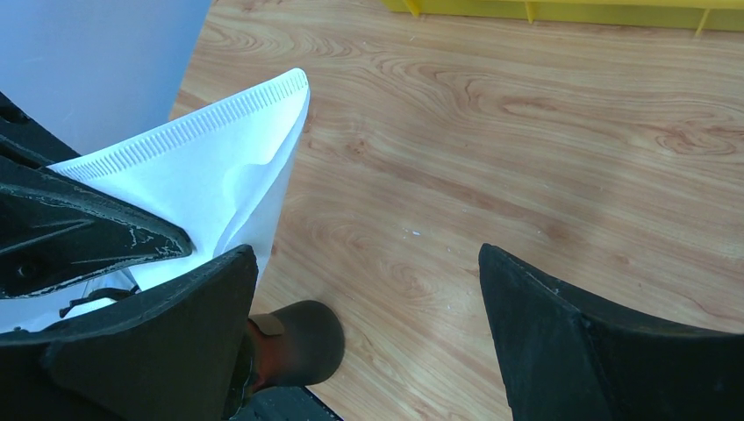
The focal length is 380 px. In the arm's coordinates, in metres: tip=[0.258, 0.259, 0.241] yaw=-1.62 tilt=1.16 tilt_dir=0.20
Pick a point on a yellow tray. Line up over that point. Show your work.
Yellow tray: pixel (680, 17)
Spot straight below the gripper: (490, 275)
Gap right in the picture ≈ 0.160 m
Gap up in the picture ≈ 0.184 m
Picture right, in the arm's axes = (cos(yaw), sin(yaw)) = (cos(-1.62), sin(-1.62)) = (-0.049, -0.999)
Picture up, in the arm's axes = (-sin(yaw), cos(yaw)) = (0.999, -0.049)
Move = gap right × picture right + gap up × picture up = 0.160 × (-0.049, -0.999) + 0.184 × (0.999, -0.049) = (0.176, -0.169) m
New position = tip + move = (0.258, 0.259) + (0.176, -0.169) = (0.434, 0.090) m
Distance to move = √(0.176² + (-0.169)²) = 0.244 m
Already lined up (within 0.02 m)? 0.244 ≥ 0.02, so no
